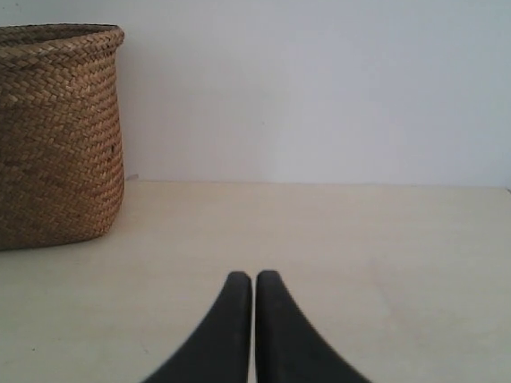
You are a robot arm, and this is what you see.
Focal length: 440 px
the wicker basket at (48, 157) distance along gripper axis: 35 cm.
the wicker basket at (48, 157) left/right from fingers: Left: 22 cm.
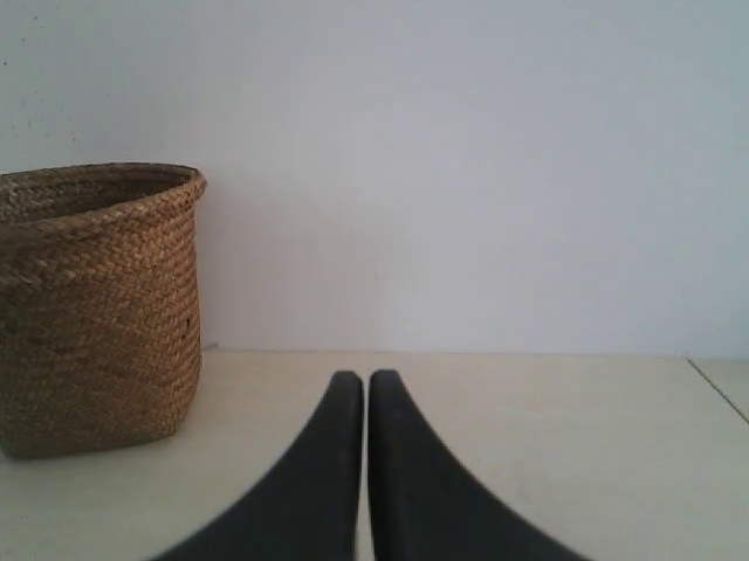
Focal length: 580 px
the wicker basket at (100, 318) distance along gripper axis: 34 cm.
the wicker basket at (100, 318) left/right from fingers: Left: 22 cm.
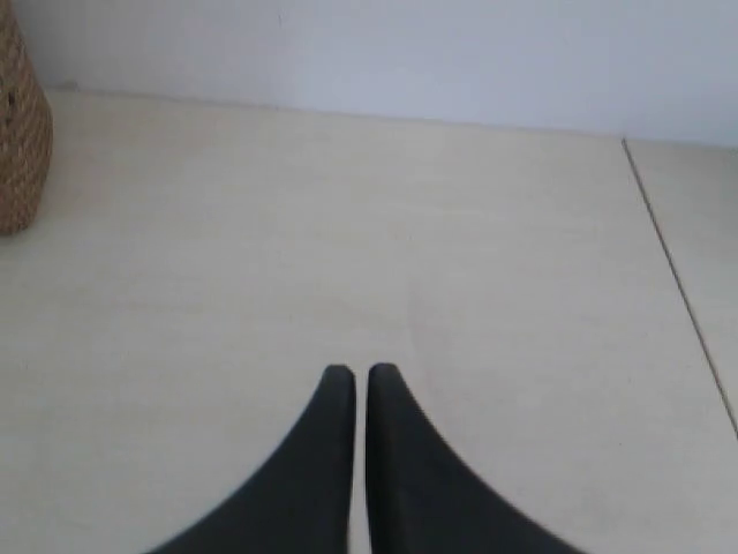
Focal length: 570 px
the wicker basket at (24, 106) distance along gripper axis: 34 cm.
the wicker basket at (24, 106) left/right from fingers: Left: 25 cm.
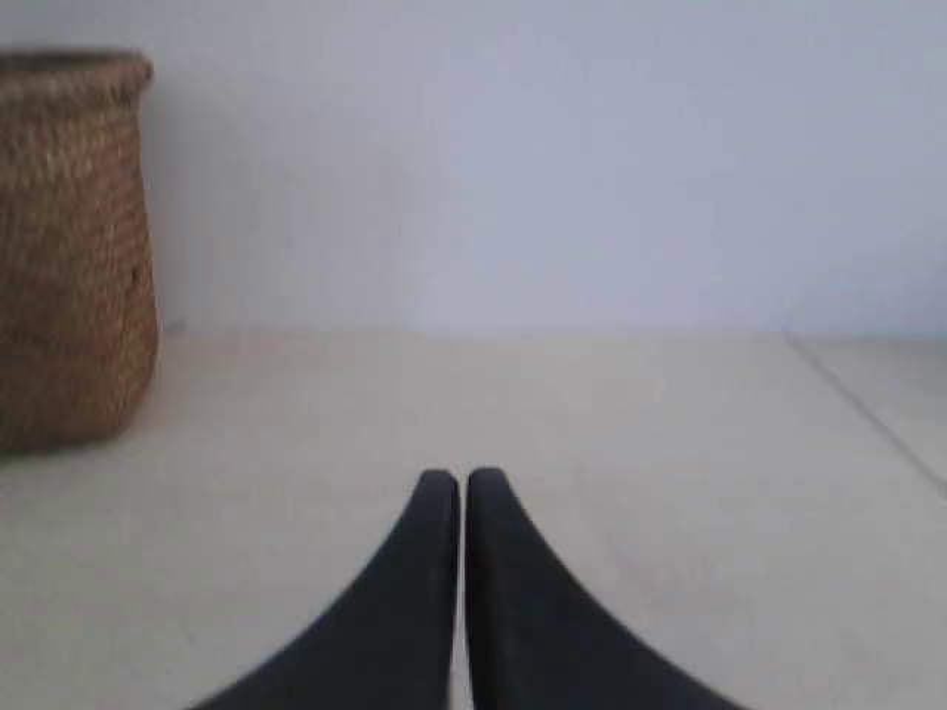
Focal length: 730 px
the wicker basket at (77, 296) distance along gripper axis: 35 cm.
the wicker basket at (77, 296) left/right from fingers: Left: 25 cm.
